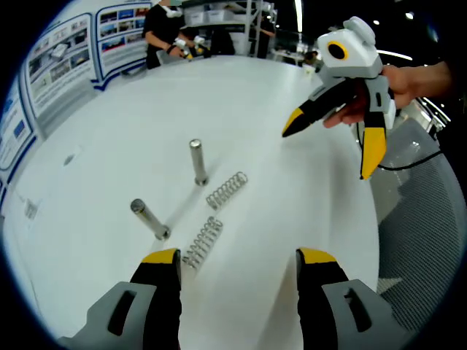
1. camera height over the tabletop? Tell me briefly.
It's 0.144m up.
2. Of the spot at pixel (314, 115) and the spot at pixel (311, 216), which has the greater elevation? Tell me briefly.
It's the spot at pixel (314, 115).
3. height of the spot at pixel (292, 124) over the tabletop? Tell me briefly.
Its height is 0.043m.
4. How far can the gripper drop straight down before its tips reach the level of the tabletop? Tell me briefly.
The drop is 0.018m.
